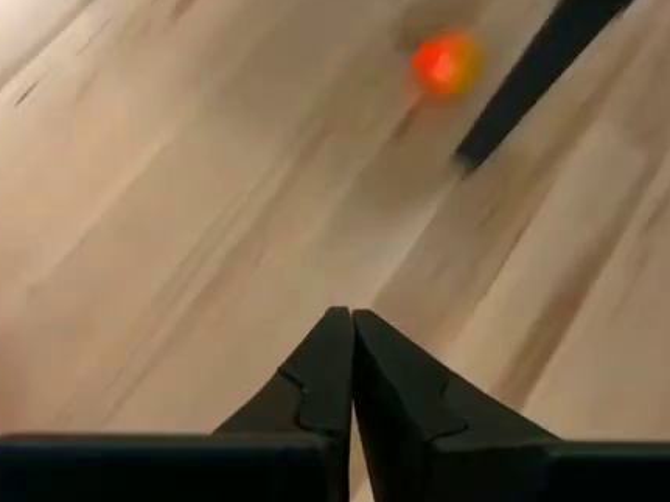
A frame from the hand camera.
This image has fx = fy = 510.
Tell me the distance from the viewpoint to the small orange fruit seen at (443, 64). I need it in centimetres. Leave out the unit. 26.6
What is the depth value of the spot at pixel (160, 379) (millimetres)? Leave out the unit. 231
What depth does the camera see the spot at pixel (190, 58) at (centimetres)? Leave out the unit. 27.2
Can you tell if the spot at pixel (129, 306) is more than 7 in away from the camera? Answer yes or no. Yes.
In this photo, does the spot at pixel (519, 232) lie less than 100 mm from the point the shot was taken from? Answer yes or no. No.
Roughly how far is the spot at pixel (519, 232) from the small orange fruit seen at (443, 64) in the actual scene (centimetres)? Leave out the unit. 9.7
